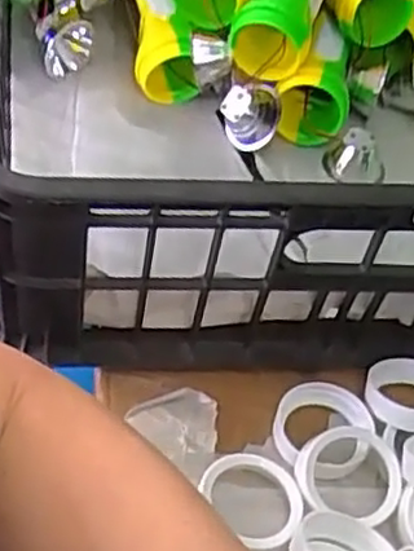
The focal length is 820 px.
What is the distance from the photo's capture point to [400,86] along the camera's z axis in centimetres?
57.5

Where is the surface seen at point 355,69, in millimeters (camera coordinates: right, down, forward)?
(95, -131, 559)

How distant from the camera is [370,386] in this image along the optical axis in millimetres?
448

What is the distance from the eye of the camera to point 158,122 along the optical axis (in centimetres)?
55.9

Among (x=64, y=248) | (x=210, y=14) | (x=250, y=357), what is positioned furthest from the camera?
(x=210, y=14)

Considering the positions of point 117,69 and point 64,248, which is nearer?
point 64,248

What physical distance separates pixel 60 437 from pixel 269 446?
6.79 inches

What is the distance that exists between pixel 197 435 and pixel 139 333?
0.224 feet

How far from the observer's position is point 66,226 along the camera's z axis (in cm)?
36.1

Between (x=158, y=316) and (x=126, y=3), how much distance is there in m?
0.224

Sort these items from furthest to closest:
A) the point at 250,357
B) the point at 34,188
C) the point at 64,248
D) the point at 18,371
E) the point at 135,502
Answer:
1. the point at 250,357
2. the point at 64,248
3. the point at 34,188
4. the point at 18,371
5. the point at 135,502

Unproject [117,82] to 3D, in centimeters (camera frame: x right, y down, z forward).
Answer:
(-6.0, -12.6, 56.1)

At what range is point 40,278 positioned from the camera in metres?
0.395

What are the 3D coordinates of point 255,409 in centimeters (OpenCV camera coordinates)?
(2.7, 7.5, 45.0)

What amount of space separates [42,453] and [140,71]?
1.065 feet

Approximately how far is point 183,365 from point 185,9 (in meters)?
0.229

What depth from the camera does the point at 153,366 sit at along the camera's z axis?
1.470 ft

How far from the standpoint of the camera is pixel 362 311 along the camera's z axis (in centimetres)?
44.7

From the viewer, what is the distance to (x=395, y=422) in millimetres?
432

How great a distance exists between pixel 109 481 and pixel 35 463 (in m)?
0.027

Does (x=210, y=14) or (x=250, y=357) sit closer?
(x=250, y=357)

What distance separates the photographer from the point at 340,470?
1.380 feet

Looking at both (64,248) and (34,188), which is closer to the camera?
(34,188)
